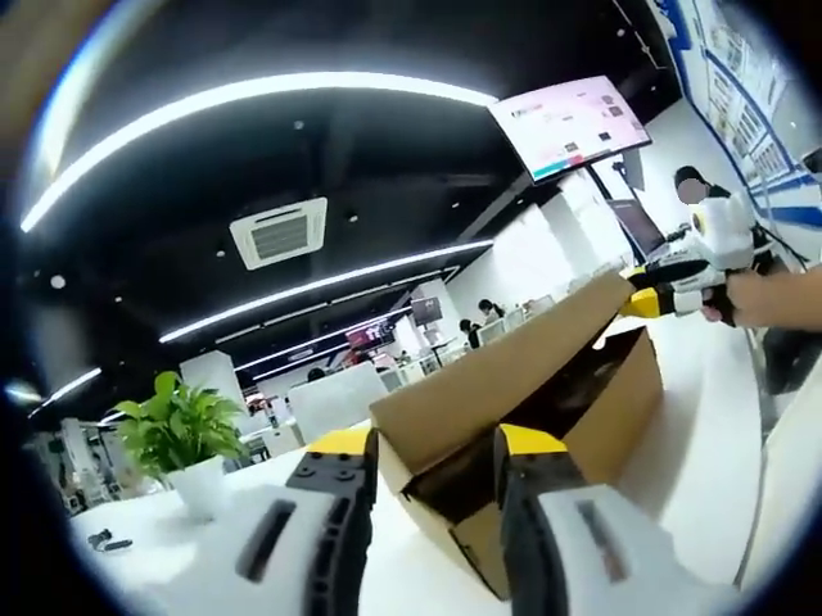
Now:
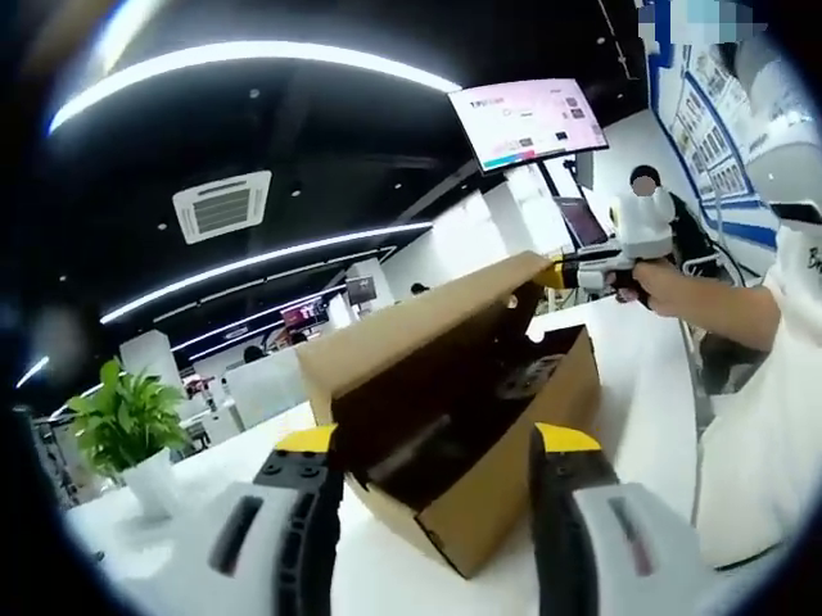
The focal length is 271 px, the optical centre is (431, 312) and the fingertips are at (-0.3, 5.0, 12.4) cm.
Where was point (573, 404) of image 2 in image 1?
[632, 411]
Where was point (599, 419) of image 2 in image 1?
[661, 426]
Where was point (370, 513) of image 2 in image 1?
[417, 527]
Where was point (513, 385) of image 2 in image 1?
[572, 395]
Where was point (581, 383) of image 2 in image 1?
[641, 388]
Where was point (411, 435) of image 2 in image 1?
[466, 448]
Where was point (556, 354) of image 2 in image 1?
[616, 360]
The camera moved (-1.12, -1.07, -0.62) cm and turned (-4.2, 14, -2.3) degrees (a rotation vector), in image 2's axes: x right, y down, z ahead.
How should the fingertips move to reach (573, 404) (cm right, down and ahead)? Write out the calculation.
In image 1: (632, 411)
Lens distortion: too large to triangulate
Estimated depth ~ 24.0 cm
Right of the camera ~ 14.7 cm
Down from the camera ~ 9.6 cm
Offset = (right, down, depth) - fingertips = (14.7, 9.6, 24.0) - (-0.3, 5.0, 12.4) = (15.0, 4.6, 11.6) cm
Between the fingers? no
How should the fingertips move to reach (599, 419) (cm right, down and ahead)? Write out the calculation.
In image 1: (661, 426)
Lens distortion: too large to triangulate
Estimated depth ~ 24.9 cm
Right of the camera ~ 19.2 cm
Down from the camera ~ 12.2 cm
Offset = (right, down, depth) - fingertips = (19.2, 12.2, 24.9) - (-0.3, 5.0, 12.4) = (19.5, 7.2, 12.5) cm
Between the fingers? no
